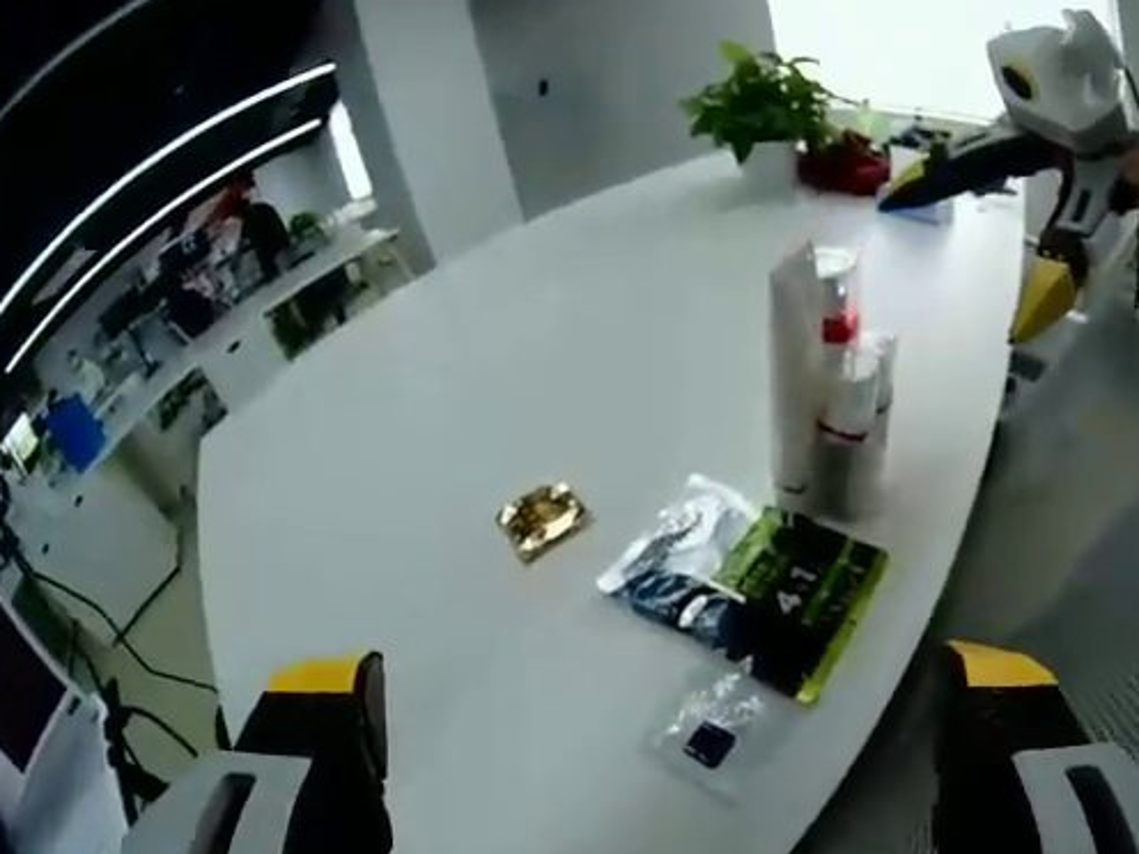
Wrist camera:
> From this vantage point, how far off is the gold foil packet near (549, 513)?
37.7 centimeters
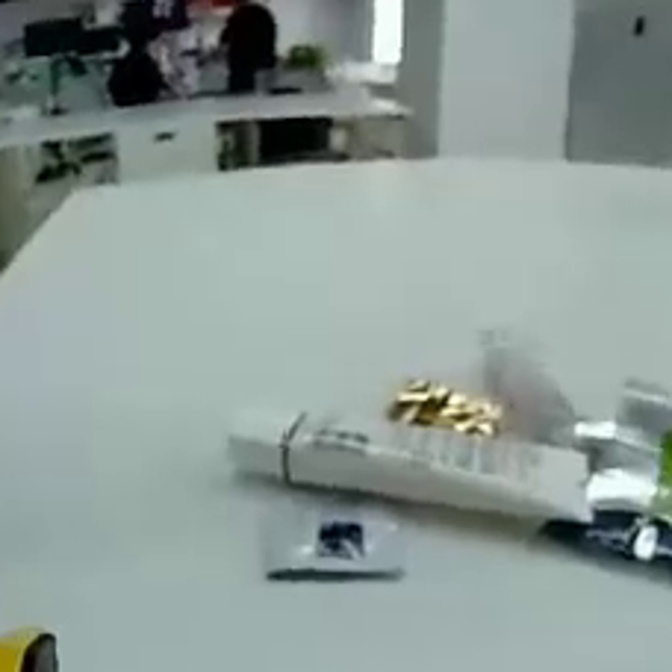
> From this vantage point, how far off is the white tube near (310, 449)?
31.0 centimeters
